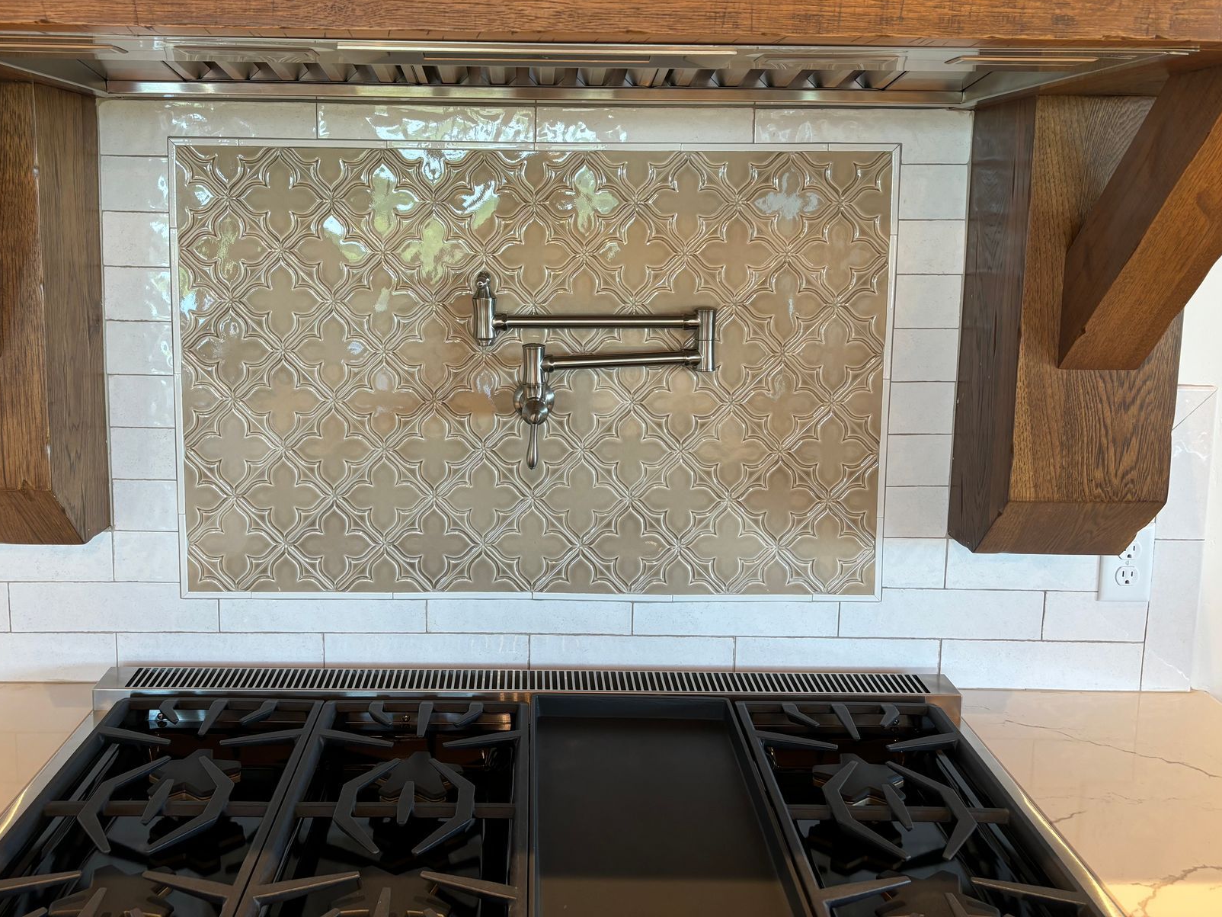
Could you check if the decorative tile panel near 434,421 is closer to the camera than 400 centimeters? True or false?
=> True.
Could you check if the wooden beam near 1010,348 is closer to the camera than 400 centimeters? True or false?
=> True.
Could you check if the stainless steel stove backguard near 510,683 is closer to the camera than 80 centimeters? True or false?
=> False.
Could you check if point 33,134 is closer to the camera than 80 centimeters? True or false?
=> False.
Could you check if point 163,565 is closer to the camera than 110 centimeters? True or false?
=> False.
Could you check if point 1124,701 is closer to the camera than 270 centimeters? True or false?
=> True.
